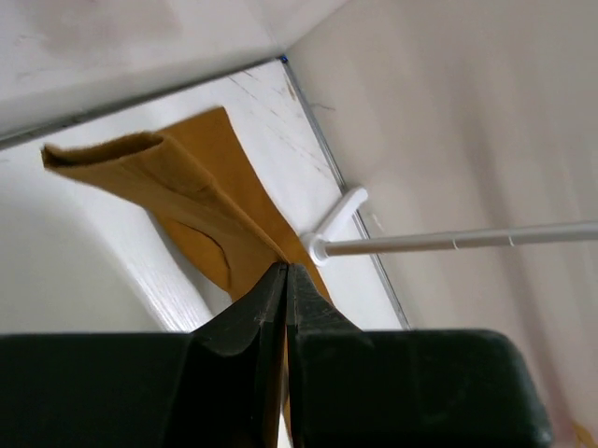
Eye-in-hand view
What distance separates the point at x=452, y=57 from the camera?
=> 20.2 in
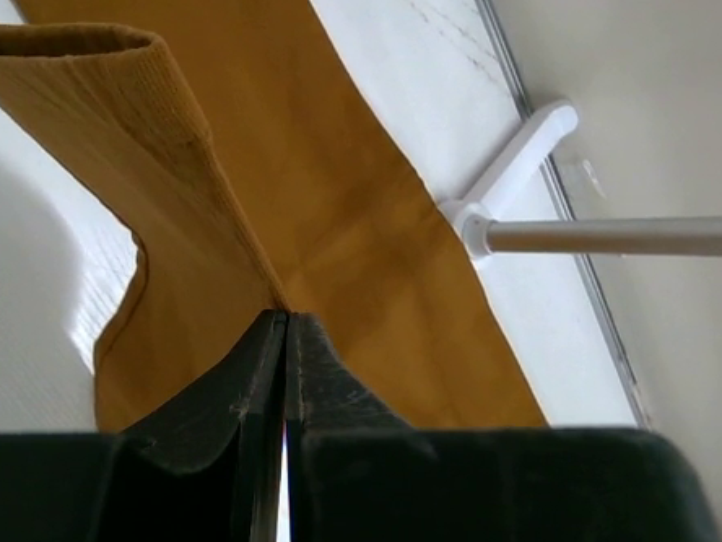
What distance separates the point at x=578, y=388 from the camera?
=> 25.9 in
